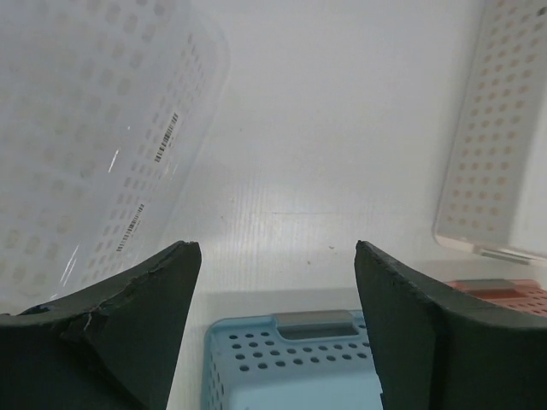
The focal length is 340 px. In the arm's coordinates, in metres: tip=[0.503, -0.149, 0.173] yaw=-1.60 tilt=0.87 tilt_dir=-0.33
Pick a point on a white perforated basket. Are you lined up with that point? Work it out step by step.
White perforated basket: at (95, 128)
Spot straight below the gripper: (218, 218)
Offset right in the image ≈ -0.079 m
Offset up in the image ≈ 0.058 m
Image right, in the arm's axes = (cos(yaw), sin(yaw)) = (cos(-1.60), sin(-1.60)) = (-0.029, -1.000)
Image up, in the arm's axes = (-sin(yaw), cos(yaw)) = (1.000, -0.029)
Move = offset right · image right + offset up · image up = -0.079 · (-0.029, -1.000) + 0.058 · (1.000, -0.029) = (0.060, 0.077) m
New position = tip + move = (0.503, -0.149) + (0.060, 0.077) = (0.563, -0.072) m
Distance to move = √(0.060² + 0.077²) = 0.098 m
Lined up (within 0.02 m)? 0.098 ≥ 0.02, so no
